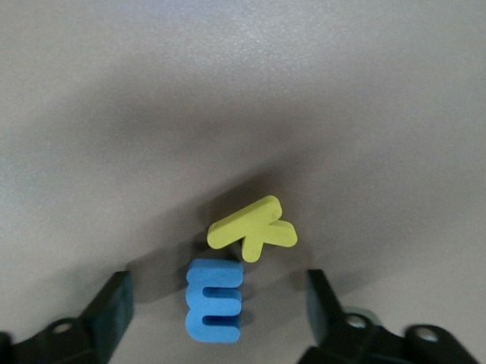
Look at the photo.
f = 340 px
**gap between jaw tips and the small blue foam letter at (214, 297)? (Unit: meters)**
0.019 meters

